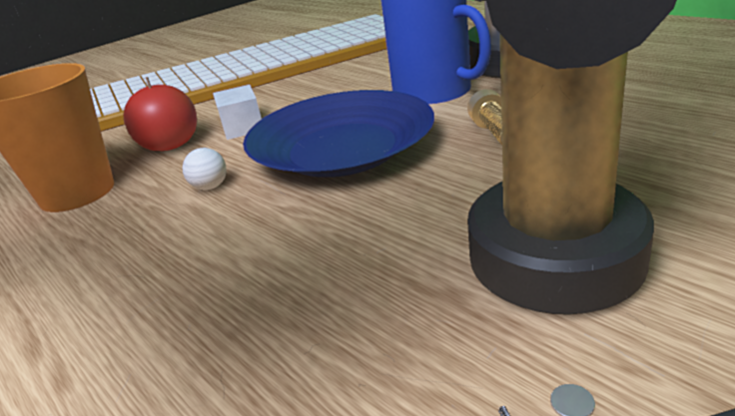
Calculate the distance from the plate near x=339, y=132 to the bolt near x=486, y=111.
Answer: ~5.3 in
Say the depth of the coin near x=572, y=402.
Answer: About 9.7 in.
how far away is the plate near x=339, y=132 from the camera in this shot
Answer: The plate near x=339, y=132 sits about 20.5 in away.
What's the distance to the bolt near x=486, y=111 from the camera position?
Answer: That's 18.5 in.
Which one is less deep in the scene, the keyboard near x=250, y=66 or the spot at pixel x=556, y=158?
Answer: The nearer one is the spot at pixel x=556, y=158.
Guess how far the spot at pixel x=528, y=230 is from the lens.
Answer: About 11.6 in from the camera.
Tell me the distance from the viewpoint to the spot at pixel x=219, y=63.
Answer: About 28.6 in.
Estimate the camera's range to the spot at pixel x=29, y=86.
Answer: Close to 19.0 in.
